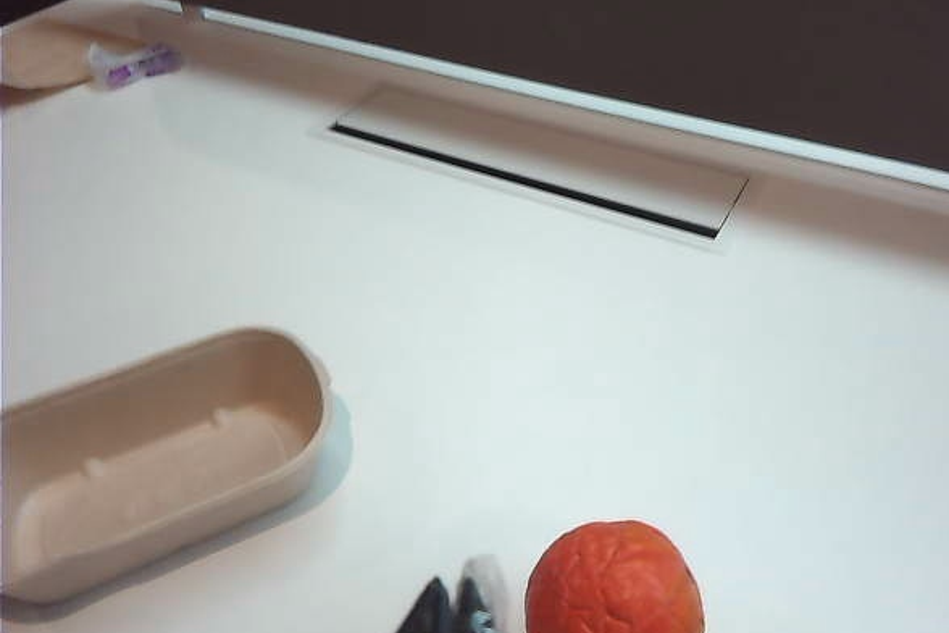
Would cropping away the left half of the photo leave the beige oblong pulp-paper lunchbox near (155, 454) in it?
no
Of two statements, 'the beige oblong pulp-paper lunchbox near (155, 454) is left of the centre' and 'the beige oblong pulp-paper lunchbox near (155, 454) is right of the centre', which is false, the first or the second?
the second
